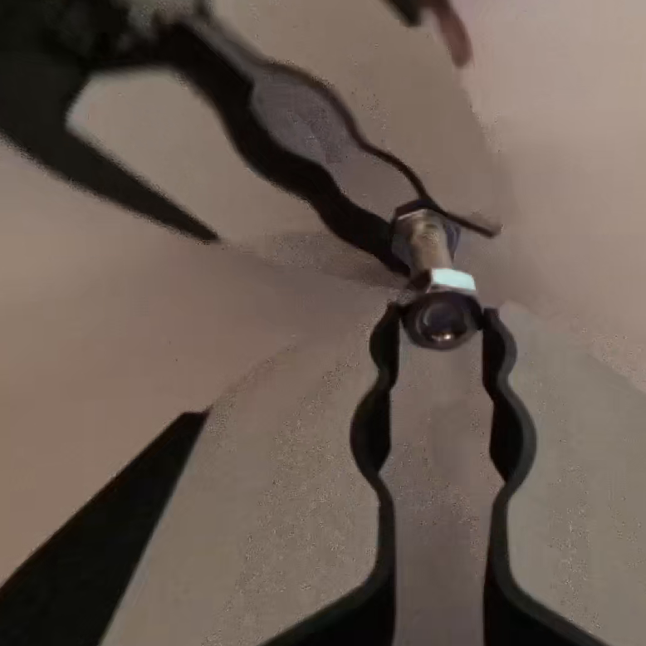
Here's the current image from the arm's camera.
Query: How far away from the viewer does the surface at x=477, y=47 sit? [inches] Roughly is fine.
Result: 10 in
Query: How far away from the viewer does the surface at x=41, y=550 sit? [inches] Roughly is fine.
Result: 3 in
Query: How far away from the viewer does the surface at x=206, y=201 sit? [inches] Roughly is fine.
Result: 6 in
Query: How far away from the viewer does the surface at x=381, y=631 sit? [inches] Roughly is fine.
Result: 3 in
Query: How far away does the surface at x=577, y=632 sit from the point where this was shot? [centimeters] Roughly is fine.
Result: 6 cm
